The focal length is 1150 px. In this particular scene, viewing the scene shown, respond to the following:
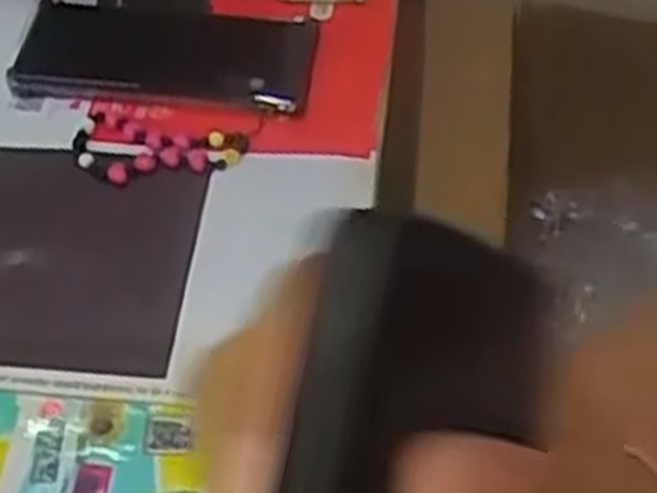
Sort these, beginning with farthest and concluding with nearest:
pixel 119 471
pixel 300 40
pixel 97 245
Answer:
pixel 300 40 → pixel 97 245 → pixel 119 471

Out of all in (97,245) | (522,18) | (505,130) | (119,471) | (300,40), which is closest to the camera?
(119,471)

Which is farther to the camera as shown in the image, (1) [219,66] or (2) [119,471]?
(1) [219,66]

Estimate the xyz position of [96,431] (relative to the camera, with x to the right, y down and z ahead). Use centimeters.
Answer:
(-10.0, 8.0, 49.5)

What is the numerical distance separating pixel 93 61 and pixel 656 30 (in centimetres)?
41.6

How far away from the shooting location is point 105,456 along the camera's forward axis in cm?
48.5

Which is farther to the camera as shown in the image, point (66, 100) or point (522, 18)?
point (522, 18)

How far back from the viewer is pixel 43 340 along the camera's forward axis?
1.728ft

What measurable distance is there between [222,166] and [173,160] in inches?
1.02

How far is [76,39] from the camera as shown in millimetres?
666

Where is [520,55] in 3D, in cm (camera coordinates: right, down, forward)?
(14.2, -14.2, 86.1)

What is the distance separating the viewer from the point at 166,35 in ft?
2.223

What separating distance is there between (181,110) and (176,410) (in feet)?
0.632

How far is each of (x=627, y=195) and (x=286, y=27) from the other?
431 millimetres

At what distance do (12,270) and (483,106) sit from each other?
461 mm

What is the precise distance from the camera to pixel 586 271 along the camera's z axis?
3.137 feet

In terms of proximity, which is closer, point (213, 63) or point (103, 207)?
point (103, 207)

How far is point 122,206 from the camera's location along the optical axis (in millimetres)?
584

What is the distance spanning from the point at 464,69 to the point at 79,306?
16.76 inches

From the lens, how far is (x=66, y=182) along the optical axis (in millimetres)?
587

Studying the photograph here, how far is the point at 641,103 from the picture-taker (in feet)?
2.977

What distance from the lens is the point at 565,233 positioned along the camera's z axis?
967 mm

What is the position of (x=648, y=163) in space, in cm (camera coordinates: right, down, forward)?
(26.3, -6.9, 96.1)
